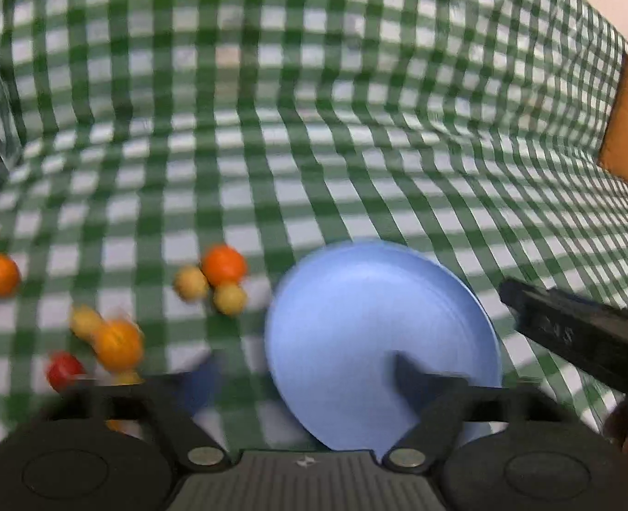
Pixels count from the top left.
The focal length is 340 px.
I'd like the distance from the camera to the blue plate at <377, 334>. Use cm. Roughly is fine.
28 cm
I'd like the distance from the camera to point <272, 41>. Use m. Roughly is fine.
0.42 m
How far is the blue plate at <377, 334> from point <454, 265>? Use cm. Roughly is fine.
14 cm
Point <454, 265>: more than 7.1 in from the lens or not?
yep
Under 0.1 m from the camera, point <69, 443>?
yep
